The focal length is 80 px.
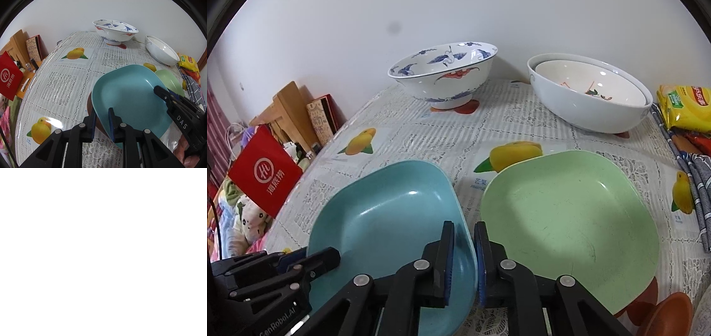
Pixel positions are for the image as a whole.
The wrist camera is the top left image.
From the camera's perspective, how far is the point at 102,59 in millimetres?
221

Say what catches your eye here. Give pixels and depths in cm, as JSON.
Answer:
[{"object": "crane-painted bowl", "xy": [115, 31], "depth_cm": 18.6}, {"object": "table", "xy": [62, 80], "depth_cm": 17.5}]

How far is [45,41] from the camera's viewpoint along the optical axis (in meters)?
0.38

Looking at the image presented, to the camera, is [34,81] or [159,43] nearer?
[34,81]

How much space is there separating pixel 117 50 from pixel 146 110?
226 millimetres

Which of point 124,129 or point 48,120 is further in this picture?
point 48,120

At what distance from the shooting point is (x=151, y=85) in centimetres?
14.4

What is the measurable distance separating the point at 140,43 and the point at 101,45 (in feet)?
0.73

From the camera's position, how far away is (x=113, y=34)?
0.20 meters

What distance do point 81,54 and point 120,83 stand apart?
0.539 ft

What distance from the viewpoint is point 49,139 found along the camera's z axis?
0.05 m

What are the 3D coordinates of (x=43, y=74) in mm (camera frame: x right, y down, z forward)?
(-168, -45, 179)

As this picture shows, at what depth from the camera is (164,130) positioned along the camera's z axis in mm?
95

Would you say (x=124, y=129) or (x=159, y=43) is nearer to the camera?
(x=124, y=129)

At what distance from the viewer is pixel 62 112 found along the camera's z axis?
0.14 m

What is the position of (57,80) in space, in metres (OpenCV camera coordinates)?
(-0.111, -0.024, 0.174)

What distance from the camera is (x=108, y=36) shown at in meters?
0.22

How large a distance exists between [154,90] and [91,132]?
0.454 ft
